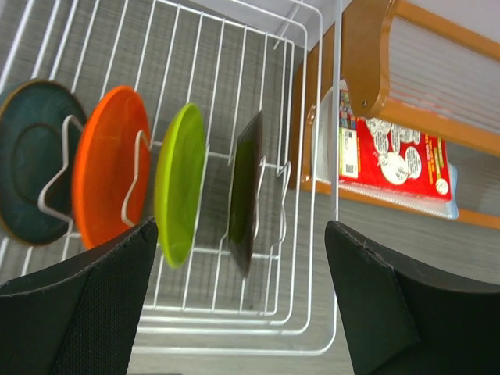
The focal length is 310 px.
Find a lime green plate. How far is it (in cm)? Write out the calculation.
Location: (181, 132)
Edge pixels: (167, 261), (189, 103)
Size in the image = √((189 − 167)² + (261 − 103)²) = 160 px
Physical size ≈ 12.9 cm
Distance = focal length × physical size / size in the image = 310 × 12.9 / 160 = 25.0 cm
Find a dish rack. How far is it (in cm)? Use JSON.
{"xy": [180, 54], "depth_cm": 39.2}
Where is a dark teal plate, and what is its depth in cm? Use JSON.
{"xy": [35, 105], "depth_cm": 23.5}
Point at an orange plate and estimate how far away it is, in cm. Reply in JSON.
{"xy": [103, 169], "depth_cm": 23.3}
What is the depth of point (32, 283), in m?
0.073
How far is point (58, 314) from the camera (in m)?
0.069
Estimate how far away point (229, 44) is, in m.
0.418
